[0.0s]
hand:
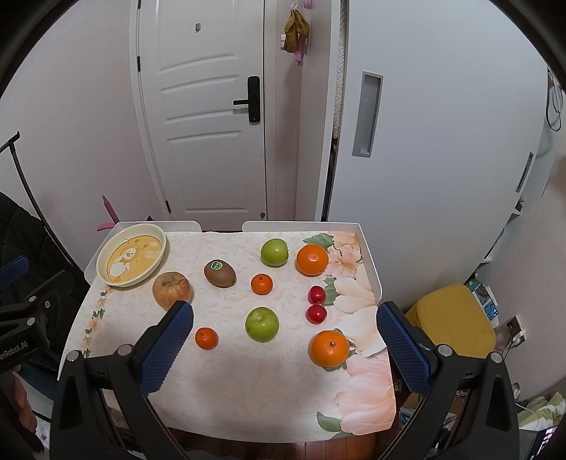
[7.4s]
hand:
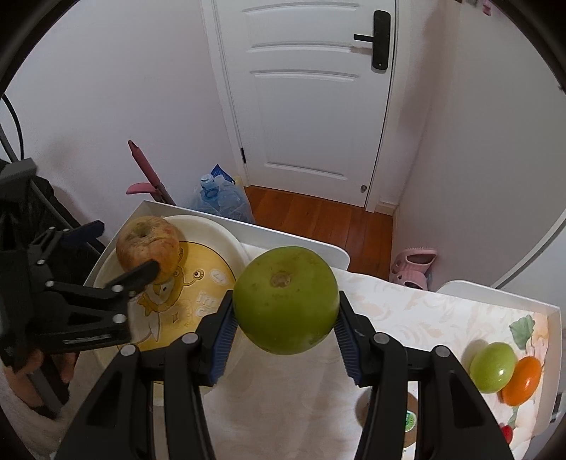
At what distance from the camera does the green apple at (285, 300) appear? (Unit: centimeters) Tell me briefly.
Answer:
Somewhere near 7.8 centimeters.
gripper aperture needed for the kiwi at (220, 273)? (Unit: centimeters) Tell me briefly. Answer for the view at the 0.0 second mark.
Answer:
Approximately 6.4 centimeters.
